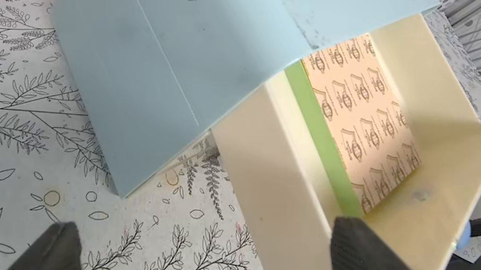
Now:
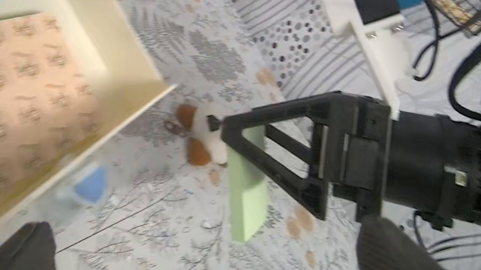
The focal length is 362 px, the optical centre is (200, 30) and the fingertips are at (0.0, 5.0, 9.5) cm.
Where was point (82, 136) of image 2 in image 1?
[409, 169]
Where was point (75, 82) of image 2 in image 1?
[394, 110]
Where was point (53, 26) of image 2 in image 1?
[370, 50]
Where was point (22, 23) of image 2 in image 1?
[352, 46]
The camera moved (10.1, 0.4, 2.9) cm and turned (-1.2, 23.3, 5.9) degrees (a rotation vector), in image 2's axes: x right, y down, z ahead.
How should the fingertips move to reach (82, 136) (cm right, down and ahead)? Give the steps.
In image 1: (409, 169)
Lens distortion: small
Without the rotation = (409, 169) rotated by (1.2, -23.3, -5.9) degrees = (252, 130)
Shift in x = 252 − 82 = 170 px
Pixels from centre = 252 − 200 = 52 px
Depth = (focal length × move right − pixels from centre × move ahead) ÷ shift = (362 × 10.1 − 52 × 2.9) ÷ 170 = (3656.2 − 150.8) ÷ 170 = 3505.4 ÷ 170 = 20.6 cm
Right of the camera ≈ -6.7 cm
Down from the camera ≈ 5.7 cm
From the fingertips = (right, down, depth) − fingertips = (-6.7, 5.7, 20.6) − (0.0, 5.0, 9.5) = (-6.7, 0.7, 11.1) cm
Between the fingers? no
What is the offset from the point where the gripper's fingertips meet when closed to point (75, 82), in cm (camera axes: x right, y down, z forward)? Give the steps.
In image 1: (394, 110)
Lens distortion: small
Without the rotation = (394, 110) rotated by (1.2, -23.3, -5.9) degrees = (236, 82)
Shift in x = 236 − 75 = 161 px
Pixels from centre = 236 − 200 = 36 px
Depth = (focal length × move right − pixels from centre × move ahead) ÷ shift = (362 × 10.1 − 36 × 2.9) ÷ 161 = (3656.2 − 104.4) ÷ 161 = 3551.8 ÷ 161 = 22.1 cm
Right of the camera ≈ -7.6 cm
Down from the camera ≈ 3.0 cm
From the fingertips = (right, down, depth) − fingertips = (-7.6, 3.0, 22.1) − (0.0, 5.0, 9.5) = (-7.6, -2.0, 12.6) cm
Between the fingers? no
